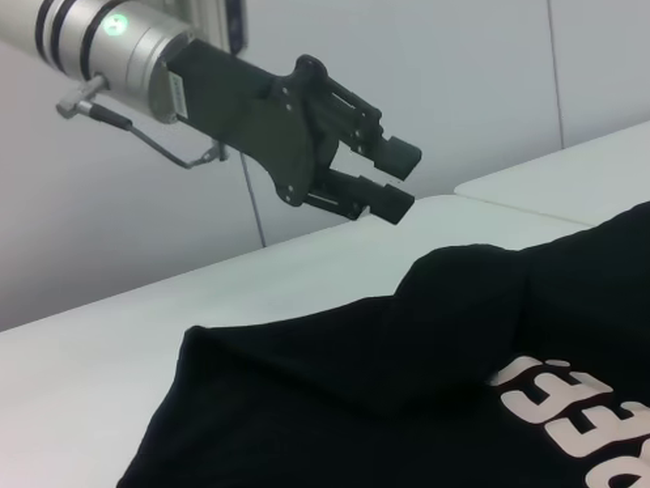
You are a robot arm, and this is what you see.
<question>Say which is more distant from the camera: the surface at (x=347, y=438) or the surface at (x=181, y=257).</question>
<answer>surface at (x=181, y=257)</answer>
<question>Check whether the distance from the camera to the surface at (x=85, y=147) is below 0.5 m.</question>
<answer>no</answer>
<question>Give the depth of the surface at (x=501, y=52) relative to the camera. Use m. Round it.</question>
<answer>0.94</answer>
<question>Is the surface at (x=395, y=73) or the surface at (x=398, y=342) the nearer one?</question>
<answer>surface at (x=398, y=342)</answer>
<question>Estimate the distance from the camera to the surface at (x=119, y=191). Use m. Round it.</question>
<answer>0.83</answer>
